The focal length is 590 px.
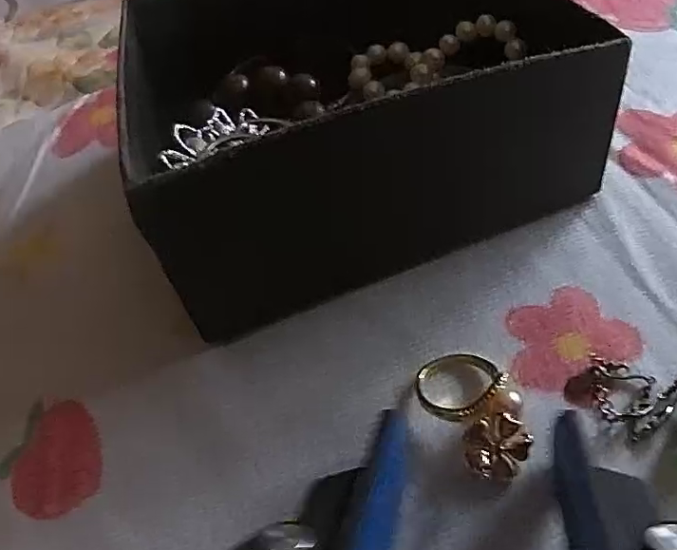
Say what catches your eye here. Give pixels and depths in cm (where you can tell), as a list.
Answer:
- black box (387, 169): 13.3 cm
- gold ring (473, 402)

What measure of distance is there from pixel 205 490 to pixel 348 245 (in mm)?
70

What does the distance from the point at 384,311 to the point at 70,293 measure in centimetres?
10.5

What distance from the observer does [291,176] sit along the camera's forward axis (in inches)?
4.93

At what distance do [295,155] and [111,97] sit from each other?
0.181 meters

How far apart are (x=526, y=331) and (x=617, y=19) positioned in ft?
0.644

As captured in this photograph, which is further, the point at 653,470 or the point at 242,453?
the point at 242,453

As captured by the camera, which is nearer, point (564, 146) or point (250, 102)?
point (564, 146)

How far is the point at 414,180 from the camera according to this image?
13.8cm

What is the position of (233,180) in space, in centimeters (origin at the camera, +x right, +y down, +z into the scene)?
(-2.3, -2.0, 12.0)

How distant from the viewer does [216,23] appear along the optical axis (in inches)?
8.25

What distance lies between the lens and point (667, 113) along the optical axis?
19.2 centimetres

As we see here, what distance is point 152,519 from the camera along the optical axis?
0.417ft

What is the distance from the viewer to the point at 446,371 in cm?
13.8

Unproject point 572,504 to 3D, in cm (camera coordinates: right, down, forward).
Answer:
(3.7, 3.9, 8.6)

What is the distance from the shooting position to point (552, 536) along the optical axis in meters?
0.108

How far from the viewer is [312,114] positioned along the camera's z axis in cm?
18.4

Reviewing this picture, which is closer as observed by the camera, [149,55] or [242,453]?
[242,453]
